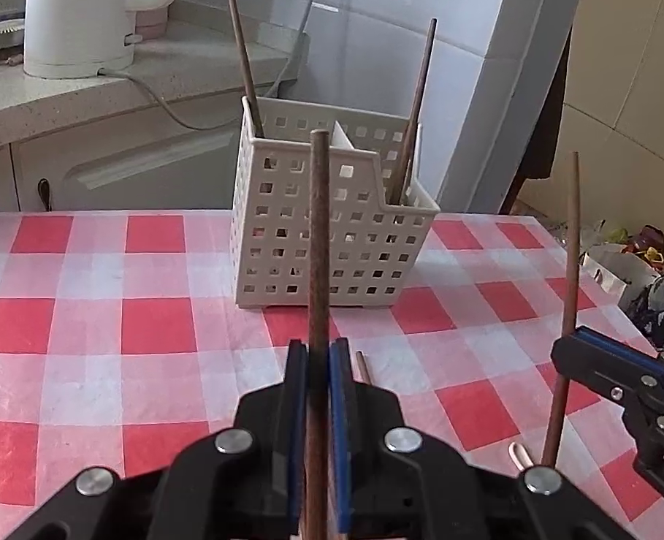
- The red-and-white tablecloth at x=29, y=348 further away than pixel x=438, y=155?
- No.
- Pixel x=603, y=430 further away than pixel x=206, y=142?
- No.
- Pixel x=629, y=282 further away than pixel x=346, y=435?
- Yes.
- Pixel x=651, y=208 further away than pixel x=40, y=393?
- Yes.
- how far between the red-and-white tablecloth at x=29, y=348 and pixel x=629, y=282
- 187.5 centimetres.
